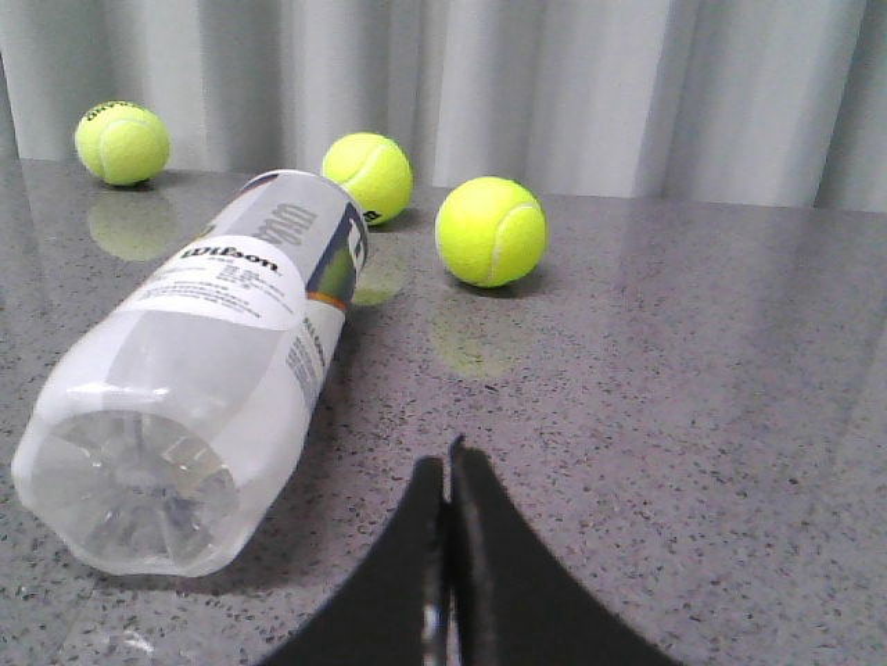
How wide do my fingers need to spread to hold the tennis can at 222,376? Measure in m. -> 0.069 m
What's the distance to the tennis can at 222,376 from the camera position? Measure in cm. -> Around 19.2 cm.
